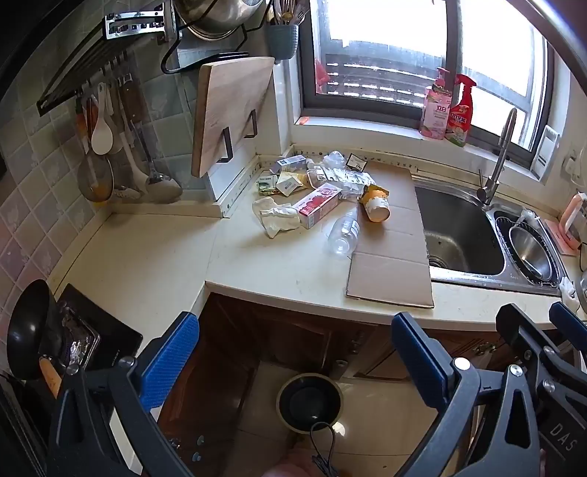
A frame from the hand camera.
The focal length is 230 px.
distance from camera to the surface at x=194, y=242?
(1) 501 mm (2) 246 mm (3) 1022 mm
1
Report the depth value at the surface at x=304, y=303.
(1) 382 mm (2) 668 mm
1
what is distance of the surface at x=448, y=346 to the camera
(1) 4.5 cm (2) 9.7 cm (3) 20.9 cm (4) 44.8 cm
4
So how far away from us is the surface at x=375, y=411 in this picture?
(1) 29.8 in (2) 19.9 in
1
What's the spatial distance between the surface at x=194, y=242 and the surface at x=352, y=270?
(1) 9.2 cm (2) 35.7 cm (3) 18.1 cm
2
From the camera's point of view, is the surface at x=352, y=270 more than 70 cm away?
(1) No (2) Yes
1
